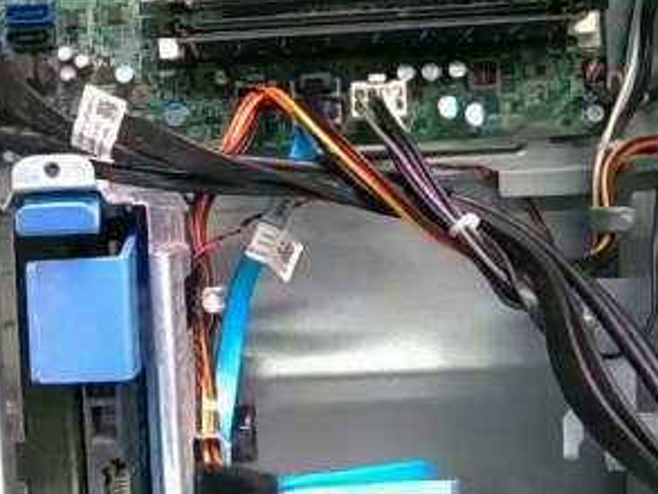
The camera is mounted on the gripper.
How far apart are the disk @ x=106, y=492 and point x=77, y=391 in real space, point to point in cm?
About 2.3 cm.
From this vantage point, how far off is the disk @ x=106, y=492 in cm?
Looks like 18.9 cm.
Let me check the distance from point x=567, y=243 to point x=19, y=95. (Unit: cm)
The distance is about 20.3 cm.
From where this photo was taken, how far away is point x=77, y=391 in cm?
Point x=77, y=391 sits about 18.7 cm away.
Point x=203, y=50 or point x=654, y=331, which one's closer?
Point x=654, y=331, I think.
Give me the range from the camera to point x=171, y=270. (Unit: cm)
20.0 cm.
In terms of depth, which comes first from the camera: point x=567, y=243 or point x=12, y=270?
Point x=12, y=270 is in front.
